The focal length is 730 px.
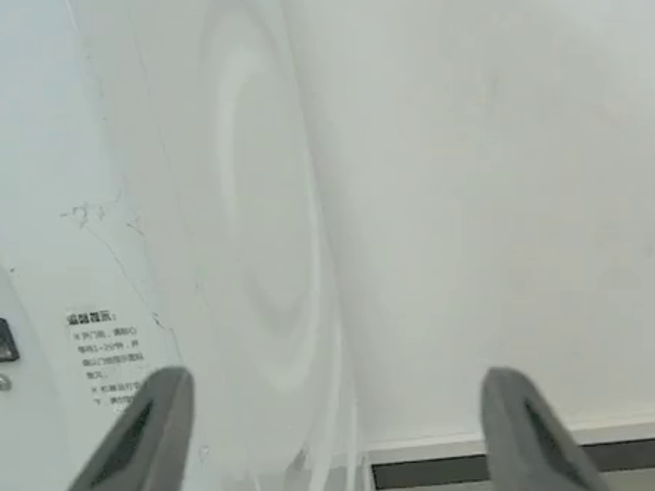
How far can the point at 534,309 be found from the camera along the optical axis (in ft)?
2.742

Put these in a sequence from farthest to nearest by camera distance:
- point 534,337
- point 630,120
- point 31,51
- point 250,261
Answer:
point 534,337
point 630,120
point 250,261
point 31,51

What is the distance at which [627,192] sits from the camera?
791mm

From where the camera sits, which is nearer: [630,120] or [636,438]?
[630,120]

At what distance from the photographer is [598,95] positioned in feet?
2.520

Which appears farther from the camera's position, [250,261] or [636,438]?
[636,438]

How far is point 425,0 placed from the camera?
75.8cm

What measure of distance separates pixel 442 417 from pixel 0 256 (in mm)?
674

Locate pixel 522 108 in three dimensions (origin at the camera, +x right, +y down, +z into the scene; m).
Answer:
(0.201, -0.140, 0.778)

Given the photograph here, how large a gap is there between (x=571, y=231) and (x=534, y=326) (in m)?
0.117

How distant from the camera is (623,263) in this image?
2.664 ft

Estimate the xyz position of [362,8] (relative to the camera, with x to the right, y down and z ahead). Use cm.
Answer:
(3.5, -23.5, 76.4)

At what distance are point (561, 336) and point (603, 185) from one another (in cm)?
17.7

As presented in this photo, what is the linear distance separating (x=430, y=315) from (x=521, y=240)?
0.435ft

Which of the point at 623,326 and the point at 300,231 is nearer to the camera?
the point at 300,231

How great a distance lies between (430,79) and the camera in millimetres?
778

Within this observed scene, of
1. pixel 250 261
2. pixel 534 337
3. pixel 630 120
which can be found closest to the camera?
pixel 250 261

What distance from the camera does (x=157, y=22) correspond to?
36.3cm

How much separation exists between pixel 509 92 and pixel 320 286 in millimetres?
282

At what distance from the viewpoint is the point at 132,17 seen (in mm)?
333

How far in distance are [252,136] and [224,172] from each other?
9.2 cm

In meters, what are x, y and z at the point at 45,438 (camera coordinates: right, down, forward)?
(-0.145, 0.098, 0.361)

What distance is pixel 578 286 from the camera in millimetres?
824
